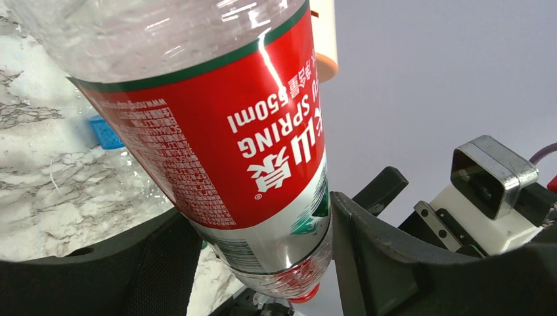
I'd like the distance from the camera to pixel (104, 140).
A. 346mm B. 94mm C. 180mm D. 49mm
A
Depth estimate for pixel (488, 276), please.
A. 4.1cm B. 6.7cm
A
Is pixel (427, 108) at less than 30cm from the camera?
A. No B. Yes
A
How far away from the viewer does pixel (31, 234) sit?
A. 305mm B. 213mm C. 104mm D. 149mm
A
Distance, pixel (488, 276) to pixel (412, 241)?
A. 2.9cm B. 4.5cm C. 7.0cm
B
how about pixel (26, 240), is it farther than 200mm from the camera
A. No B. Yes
B
